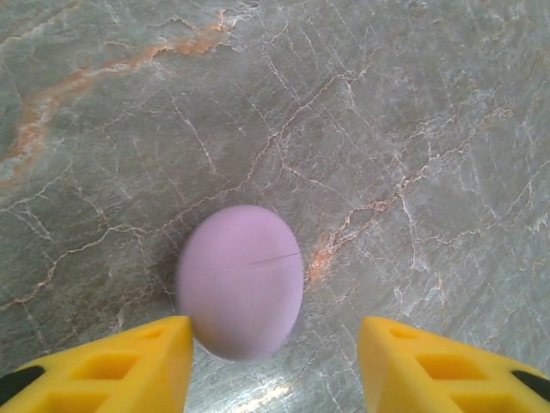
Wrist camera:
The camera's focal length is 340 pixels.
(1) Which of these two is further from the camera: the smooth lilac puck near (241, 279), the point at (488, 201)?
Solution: point at (488, 201)
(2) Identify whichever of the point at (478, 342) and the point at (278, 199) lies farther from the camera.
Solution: point at (478, 342)
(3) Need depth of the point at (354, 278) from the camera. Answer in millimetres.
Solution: 157
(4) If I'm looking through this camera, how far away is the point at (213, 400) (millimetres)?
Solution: 121
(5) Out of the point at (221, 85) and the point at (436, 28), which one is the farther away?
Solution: point at (436, 28)
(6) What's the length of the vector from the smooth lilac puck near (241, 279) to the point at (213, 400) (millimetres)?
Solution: 56
